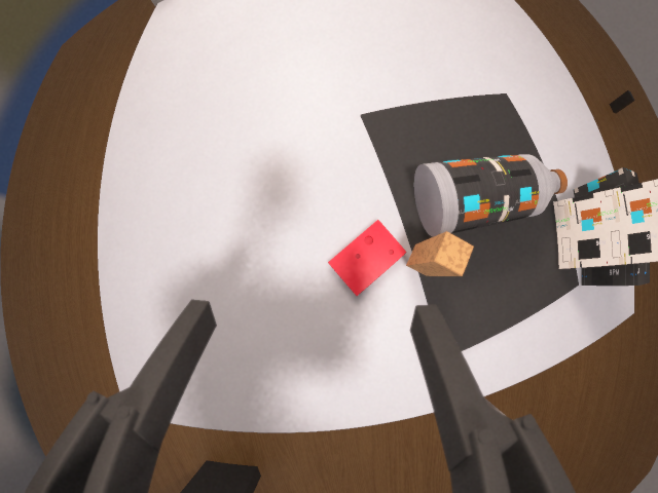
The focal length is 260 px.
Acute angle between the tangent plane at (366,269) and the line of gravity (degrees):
90
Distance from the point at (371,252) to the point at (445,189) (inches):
3.8
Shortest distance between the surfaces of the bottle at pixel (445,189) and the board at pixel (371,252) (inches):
1.1
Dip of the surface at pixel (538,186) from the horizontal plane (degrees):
17
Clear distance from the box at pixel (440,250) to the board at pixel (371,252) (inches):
0.2
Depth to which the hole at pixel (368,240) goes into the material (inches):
0.2
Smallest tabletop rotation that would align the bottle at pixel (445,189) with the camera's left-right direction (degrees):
11
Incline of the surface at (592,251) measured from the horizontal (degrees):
64
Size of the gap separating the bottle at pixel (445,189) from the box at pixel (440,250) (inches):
0.3
